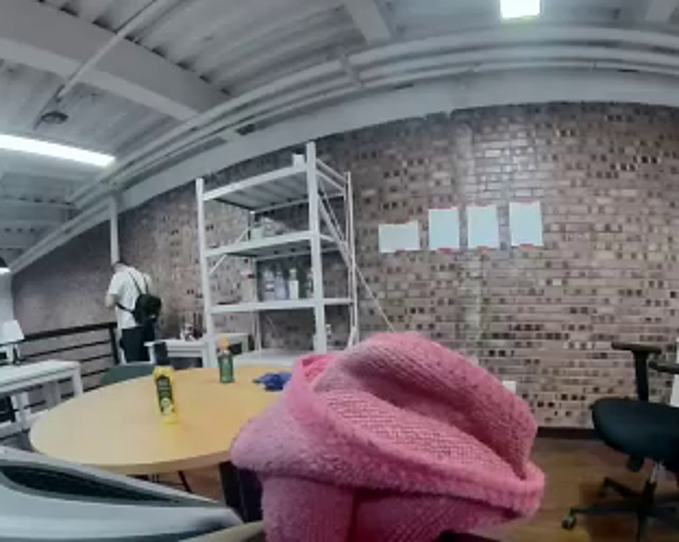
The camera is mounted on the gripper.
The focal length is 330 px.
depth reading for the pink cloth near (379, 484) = 0.06m
